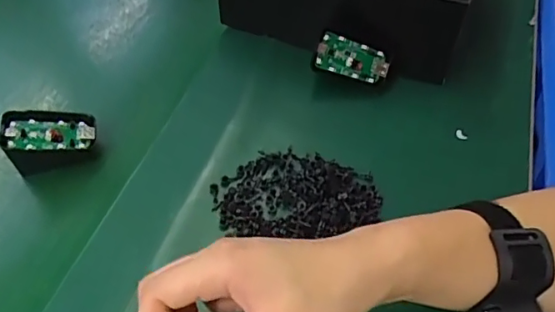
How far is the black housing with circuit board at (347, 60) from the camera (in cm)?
48.1
